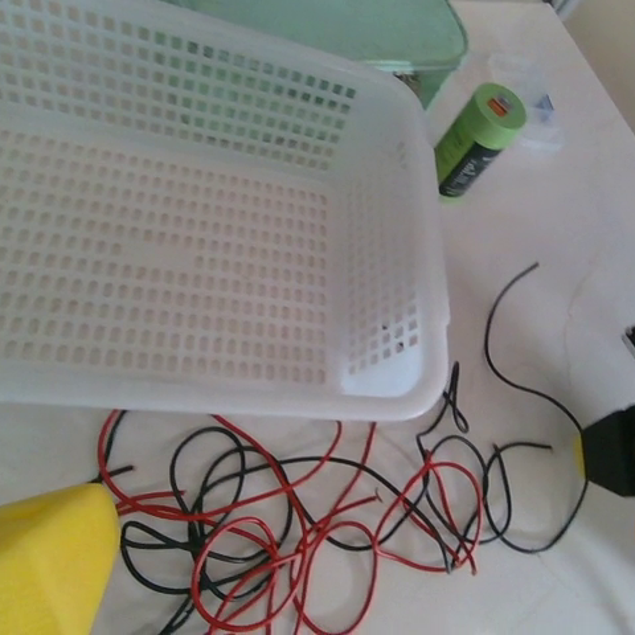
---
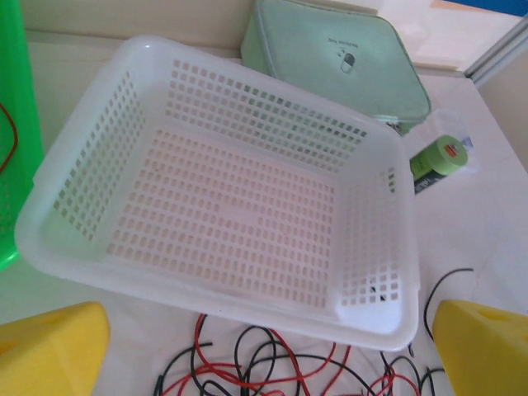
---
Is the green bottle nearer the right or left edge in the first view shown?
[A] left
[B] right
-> [B]
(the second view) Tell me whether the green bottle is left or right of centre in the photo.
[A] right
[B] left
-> [A]
